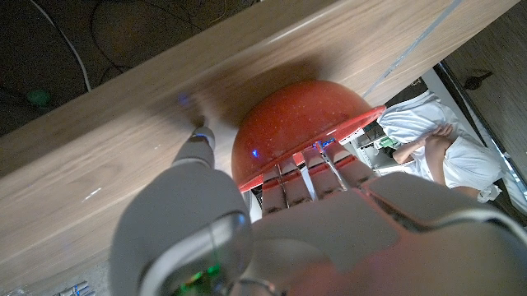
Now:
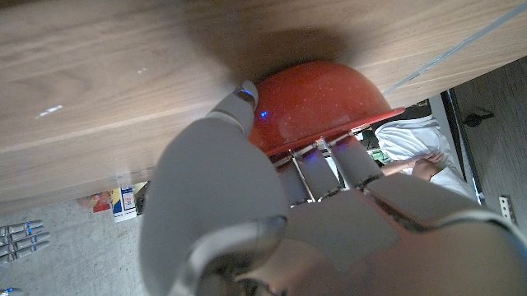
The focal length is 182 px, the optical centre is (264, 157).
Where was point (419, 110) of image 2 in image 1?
[414, 89]
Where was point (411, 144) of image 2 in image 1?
[416, 123]
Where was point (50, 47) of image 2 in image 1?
[95, 154]
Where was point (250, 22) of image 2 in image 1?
[231, 93]
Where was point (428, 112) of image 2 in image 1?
[424, 88]
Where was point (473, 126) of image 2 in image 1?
[475, 88]
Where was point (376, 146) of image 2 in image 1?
[383, 134]
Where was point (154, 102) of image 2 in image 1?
[168, 163]
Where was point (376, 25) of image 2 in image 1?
[331, 59]
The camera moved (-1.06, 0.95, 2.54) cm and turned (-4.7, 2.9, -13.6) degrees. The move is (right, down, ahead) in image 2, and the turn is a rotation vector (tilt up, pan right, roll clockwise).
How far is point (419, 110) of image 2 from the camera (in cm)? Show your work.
Match in image 1: (414, 89)
Lens distortion: small, but non-square pixels can throw off triangulation
Depth: about 117.5 cm
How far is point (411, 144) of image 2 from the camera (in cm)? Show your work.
Match in image 1: (416, 123)
Lens distortion: small
Without the rotation = (416, 123) rotated by (4.7, -2.9, 13.6) degrees = (408, 144)
Disparity in x = 408 - 411 = -3 px, too small to triangulate
Depth: about 123.5 cm
